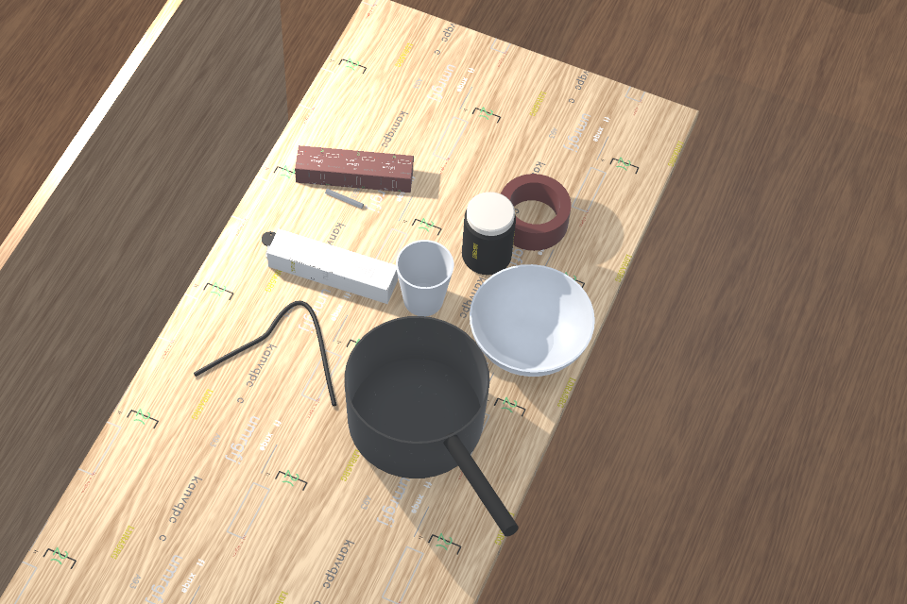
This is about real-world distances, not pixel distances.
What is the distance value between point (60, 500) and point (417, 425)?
505 mm

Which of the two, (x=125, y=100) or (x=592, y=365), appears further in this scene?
(x=592, y=365)

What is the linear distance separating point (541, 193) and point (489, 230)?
187 mm

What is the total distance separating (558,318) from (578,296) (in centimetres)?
5.0

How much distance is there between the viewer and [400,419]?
2576 millimetres

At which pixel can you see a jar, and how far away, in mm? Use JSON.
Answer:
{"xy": [488, 233], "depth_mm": 2614}

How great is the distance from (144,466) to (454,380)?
1.499 feet

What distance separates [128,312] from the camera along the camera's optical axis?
2.991 m

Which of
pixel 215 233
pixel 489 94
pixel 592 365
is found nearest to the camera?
pixel 489 94

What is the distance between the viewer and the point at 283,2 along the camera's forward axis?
4.106 metres

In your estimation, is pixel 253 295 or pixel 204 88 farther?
pixel 204 88

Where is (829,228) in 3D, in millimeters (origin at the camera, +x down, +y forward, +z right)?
(-155, 3836, 797)

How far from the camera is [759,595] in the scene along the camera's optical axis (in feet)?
11.151

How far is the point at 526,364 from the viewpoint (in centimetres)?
262.7

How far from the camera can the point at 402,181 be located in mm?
2759

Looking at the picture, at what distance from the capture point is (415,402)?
259.1 centimetres

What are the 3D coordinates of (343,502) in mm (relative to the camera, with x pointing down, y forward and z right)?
(278, 2510, -153)

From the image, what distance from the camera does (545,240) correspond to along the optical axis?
2.716m
